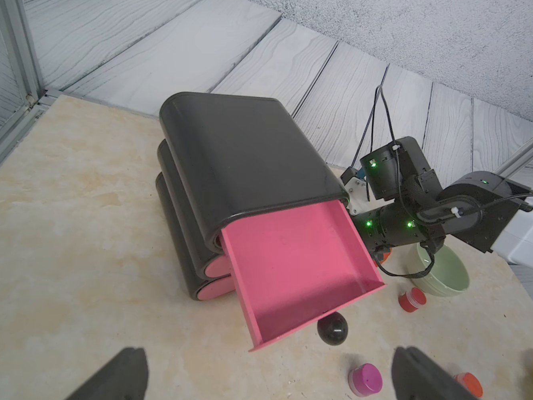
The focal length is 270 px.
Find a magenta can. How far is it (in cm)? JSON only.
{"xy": [365, 380], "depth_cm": 34.6}
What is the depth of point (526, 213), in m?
0.245
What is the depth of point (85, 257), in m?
0.351
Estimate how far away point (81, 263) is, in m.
0.344
